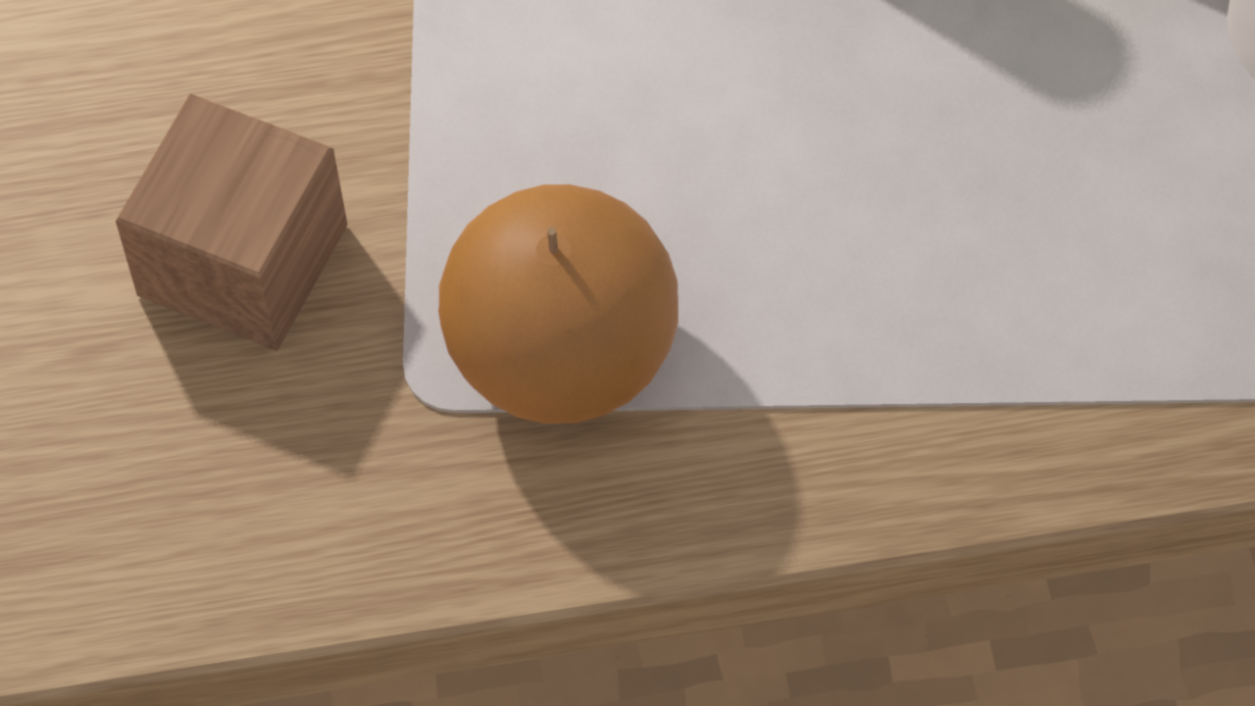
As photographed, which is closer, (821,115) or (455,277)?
(455,277)

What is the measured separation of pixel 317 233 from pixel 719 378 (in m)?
0.120

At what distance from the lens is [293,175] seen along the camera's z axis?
112.3 centimetres

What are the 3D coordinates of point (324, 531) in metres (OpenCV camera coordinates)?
(-0.084, 0.050, 1.122)

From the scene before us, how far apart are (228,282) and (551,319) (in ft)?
0.321

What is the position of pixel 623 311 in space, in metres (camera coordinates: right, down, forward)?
(-0.001, -0.011, 1.089)

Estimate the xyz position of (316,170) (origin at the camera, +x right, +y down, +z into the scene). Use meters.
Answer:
(-0.086, -0.051, 1.124)

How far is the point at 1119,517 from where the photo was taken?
1.116 meters

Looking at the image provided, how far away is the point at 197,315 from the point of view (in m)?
1.150

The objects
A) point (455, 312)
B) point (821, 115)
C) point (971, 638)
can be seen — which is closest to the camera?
point (455, 312)

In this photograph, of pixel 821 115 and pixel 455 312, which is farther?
pixel 821 115

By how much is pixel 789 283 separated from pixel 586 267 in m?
0.086

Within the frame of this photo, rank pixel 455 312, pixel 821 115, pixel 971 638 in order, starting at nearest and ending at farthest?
pixel 455 312, pixel 821 115, pixel 971 638

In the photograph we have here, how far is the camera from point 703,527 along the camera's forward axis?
44.05 inches

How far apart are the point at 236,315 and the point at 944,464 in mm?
202

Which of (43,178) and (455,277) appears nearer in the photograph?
(455,277)

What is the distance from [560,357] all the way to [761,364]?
0.077m

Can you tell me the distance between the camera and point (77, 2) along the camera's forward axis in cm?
120.6

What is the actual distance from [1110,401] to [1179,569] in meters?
0.680

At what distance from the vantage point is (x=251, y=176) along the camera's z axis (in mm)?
1124

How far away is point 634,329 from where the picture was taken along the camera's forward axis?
1092 mm

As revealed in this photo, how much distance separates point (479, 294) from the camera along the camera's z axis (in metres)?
1.091

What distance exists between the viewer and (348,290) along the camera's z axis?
1157 mm
